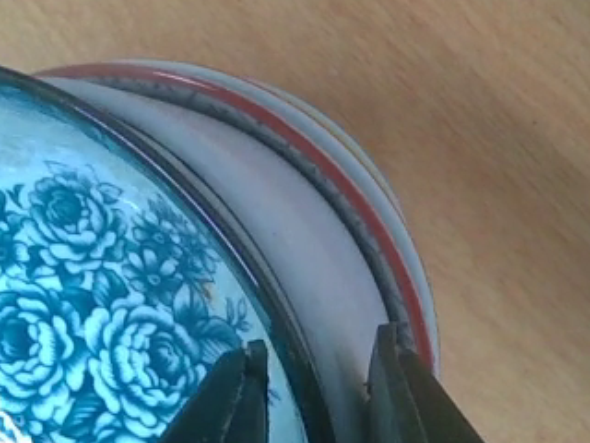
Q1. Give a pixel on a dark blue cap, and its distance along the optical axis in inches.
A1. not in frame

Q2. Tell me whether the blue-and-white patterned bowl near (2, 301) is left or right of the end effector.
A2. left

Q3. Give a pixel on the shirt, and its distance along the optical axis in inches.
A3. can't see any shirt

